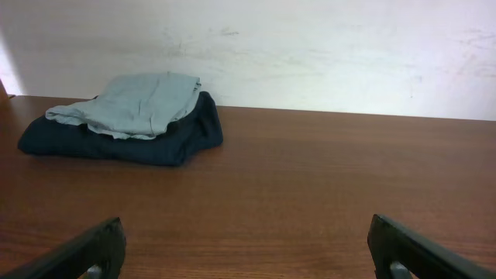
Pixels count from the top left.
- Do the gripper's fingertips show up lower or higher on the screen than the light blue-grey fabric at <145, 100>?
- In the photo, the gripper's fingertips appear lower than the light blue-grey fabric at <145, 100>.
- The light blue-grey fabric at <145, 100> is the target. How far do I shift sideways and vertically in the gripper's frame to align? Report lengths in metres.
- It's 0.178 metres left and 0.058 metres down.
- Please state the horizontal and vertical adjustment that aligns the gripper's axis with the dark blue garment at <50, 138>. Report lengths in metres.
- Move 0.314 metres left and 0.100 metres down.
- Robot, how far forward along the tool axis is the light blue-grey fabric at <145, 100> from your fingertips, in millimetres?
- 349 millimetres.
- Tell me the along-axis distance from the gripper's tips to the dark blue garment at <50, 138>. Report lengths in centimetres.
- Roughly 28.4 centimetres.
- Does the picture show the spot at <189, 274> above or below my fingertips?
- The spot at <189, 274> appears below the fingertips in the picture.
